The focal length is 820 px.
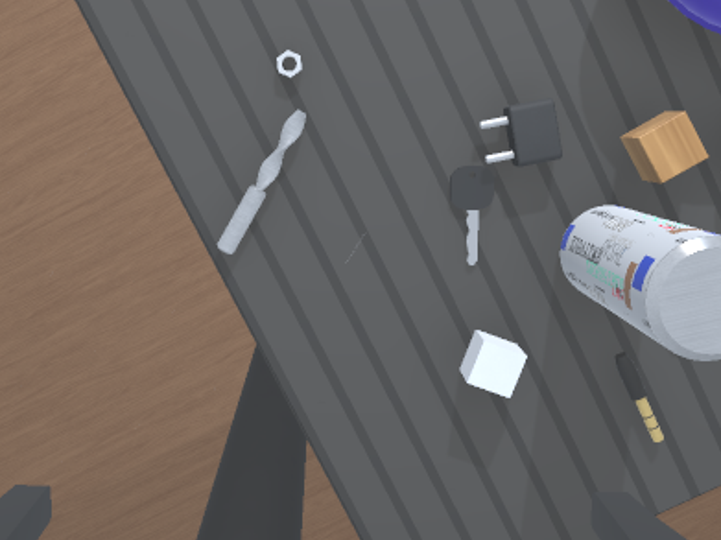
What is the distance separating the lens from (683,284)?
344 mm

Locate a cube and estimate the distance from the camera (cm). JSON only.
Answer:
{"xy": [493, 363], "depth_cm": 46.0}

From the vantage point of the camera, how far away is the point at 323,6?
17.59 inches

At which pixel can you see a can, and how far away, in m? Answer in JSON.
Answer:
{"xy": [670, 281], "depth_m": 0.344}

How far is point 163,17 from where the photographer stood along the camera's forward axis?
44.4cm

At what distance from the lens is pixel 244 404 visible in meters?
0.965

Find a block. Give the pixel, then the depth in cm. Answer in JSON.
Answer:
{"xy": [664, 146], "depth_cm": 44.1}

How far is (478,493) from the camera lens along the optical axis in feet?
1.644

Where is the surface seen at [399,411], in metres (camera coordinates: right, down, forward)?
(0.022, 0.083, 0.490)

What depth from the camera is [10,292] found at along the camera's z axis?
4.605 feet

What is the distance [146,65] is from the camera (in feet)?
1.470

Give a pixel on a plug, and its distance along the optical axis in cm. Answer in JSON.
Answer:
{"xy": [637, 393], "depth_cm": 48.4}

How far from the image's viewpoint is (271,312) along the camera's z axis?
0.476 meters

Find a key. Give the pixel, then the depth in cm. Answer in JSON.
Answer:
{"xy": [472, 199], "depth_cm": 46.6}

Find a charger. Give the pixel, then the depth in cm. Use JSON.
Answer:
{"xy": [528, 133], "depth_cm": 44.7}
